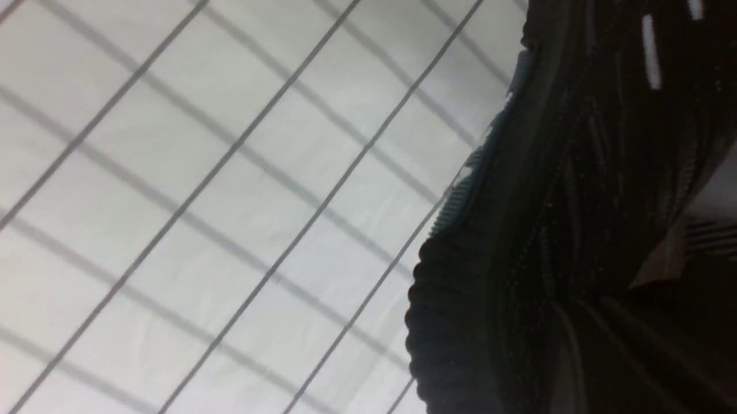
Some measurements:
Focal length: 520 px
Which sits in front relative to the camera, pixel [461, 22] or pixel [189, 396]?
Pixel [189, 396].

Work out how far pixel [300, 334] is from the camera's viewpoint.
250 mm.

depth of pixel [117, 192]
222 mm.

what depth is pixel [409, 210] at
267 mm.

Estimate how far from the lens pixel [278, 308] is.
245 mm.

